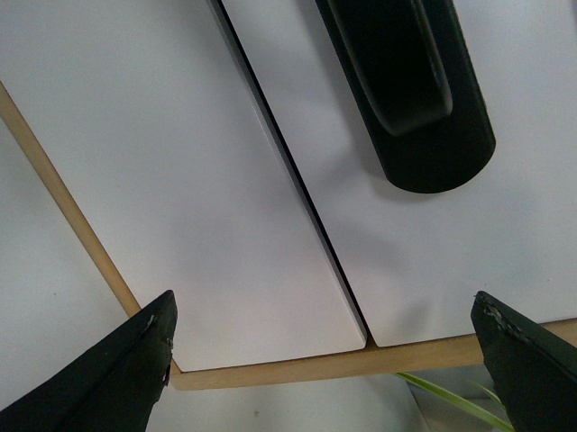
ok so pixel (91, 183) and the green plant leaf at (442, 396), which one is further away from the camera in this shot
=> The green plant leaf at (442, 396).
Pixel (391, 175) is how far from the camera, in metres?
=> Approximately 0.10 m.
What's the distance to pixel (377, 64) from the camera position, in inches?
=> Approximately 3 in.
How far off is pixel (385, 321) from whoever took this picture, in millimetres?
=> Approximately 125 mm.
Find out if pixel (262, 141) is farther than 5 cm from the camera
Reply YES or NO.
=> YES.
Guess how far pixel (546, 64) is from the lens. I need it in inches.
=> Approximately 3 in.
